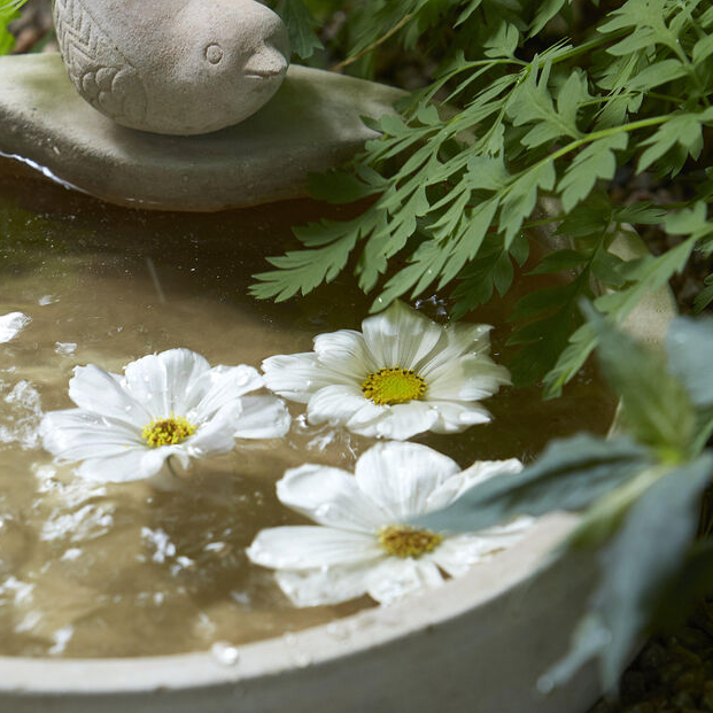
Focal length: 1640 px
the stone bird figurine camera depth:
49.2 cm
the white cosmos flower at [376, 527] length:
6.7 cm
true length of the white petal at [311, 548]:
3.1 cm
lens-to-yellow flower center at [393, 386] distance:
44.0 cm
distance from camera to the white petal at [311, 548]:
38.4 cm
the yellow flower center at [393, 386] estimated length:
1.7 cm
